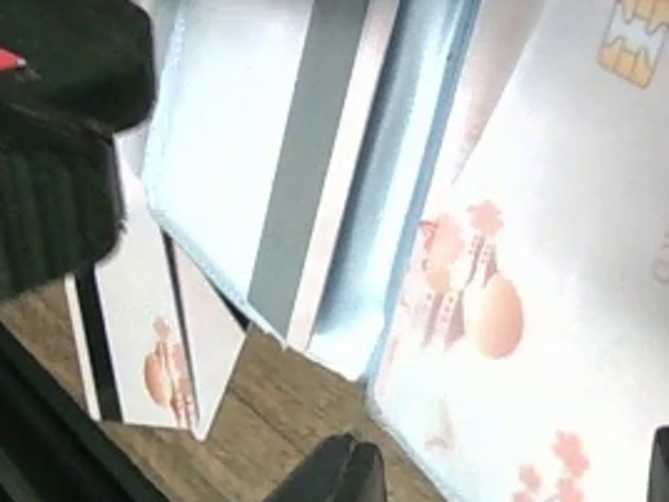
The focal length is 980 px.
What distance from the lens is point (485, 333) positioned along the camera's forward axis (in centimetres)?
14.0

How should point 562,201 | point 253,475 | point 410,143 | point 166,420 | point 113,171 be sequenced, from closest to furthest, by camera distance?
1. point 113,171
2. point 562,201
3. point 410,143
4. point 253,475
5. point 166,420

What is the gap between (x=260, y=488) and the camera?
0.218 meters

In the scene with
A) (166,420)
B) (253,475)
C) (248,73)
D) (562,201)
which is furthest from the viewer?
(166,420)

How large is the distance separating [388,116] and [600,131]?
0.040 meters

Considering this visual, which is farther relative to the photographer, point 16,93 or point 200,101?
point 200,101

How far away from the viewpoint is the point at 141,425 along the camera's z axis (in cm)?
26.0

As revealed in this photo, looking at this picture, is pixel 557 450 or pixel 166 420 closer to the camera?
pixel 557 450

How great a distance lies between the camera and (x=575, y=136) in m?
0.121

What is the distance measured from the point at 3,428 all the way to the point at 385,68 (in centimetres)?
24.0

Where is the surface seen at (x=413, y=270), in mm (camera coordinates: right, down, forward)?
(12, 3, 152)

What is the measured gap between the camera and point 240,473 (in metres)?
0.224

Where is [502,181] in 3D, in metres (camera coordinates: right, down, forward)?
(0.023, -0.010, 0.133)

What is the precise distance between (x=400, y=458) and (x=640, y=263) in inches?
3.00

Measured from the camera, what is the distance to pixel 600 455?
12.6 cm

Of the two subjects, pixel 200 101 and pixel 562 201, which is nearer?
pixel 562 201

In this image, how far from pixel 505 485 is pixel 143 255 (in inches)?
5.01

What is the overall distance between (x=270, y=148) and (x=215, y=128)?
0.057 ft

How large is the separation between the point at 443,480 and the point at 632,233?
5.6cm

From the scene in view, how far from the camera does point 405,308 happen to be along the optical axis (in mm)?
155

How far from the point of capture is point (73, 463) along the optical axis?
1.016ft

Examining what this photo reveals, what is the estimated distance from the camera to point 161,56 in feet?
0.641

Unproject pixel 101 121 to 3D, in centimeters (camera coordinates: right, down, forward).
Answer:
(-2.9, -1.7, 12.7)
